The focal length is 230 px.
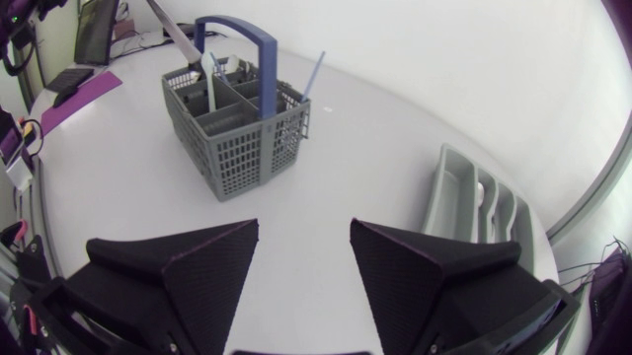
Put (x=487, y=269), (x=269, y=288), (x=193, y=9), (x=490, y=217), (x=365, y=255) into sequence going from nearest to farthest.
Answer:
(x=487, y=269)
(x=365, y=255)
(x=269, y=288)
(x=490, y=217)
(x=193, y=9)

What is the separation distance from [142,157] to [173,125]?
3.33 inches

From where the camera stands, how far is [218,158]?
0.23m

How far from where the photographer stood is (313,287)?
0.769 feet

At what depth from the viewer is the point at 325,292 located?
0.23 metres

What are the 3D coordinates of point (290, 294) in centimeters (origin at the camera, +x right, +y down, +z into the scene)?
(-1.8, 14.5, 22.5)

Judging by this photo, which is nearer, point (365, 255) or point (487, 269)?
point (487, 269)

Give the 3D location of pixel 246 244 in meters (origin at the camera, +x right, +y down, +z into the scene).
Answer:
(-0.028, 0.036, 0.097)

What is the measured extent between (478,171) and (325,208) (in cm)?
33.8

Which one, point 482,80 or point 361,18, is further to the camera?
point 361,18

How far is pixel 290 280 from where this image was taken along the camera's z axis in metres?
0.24

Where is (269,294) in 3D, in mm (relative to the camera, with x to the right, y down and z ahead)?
(-43, 144, 220)

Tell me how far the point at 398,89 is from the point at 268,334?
716mm

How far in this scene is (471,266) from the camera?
4.0cm

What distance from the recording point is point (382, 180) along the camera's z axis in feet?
1.24

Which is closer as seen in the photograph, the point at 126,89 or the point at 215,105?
the point at 215,105

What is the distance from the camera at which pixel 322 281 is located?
0.24 m

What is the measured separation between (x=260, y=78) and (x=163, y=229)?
0.745 ft

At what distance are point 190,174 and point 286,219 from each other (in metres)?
0.17

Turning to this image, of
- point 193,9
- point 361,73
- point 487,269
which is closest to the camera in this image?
point 487,269

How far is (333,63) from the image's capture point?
729 mm

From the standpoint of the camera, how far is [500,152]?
537mm

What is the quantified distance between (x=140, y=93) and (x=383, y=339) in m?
0.69
